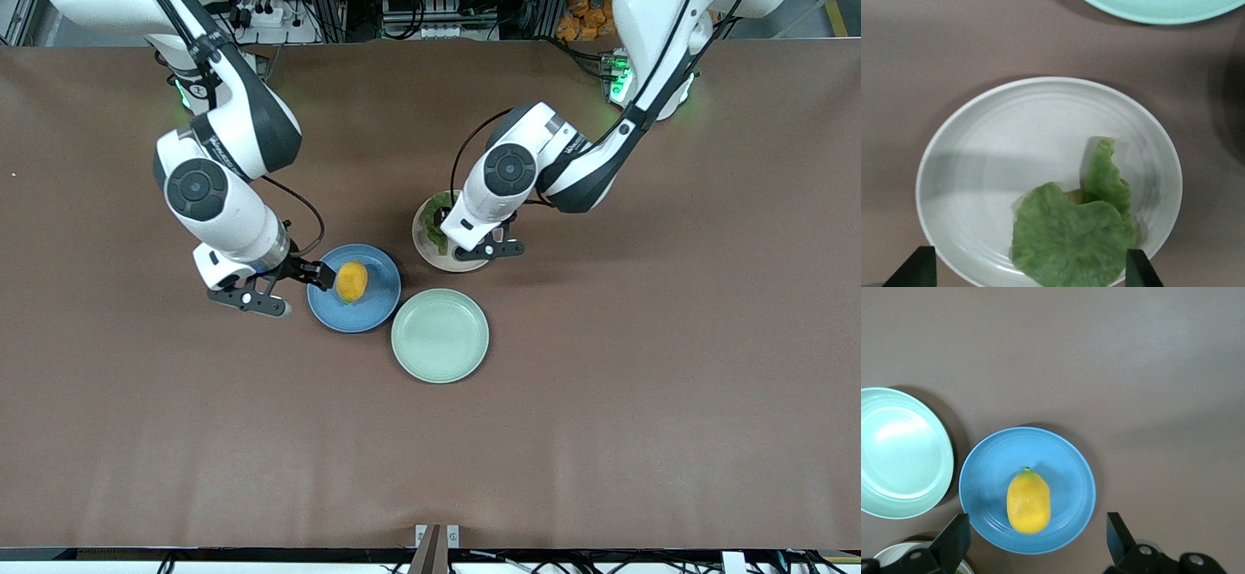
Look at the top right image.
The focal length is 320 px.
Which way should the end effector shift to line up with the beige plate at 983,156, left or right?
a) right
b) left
b) left
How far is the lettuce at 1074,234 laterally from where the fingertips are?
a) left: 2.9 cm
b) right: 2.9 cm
b) right: 2.9 cm
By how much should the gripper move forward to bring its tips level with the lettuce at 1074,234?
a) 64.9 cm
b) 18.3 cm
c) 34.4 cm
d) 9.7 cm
d) 9.7 cm
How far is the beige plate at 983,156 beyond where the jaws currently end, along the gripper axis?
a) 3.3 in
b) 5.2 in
a) 3.3 in
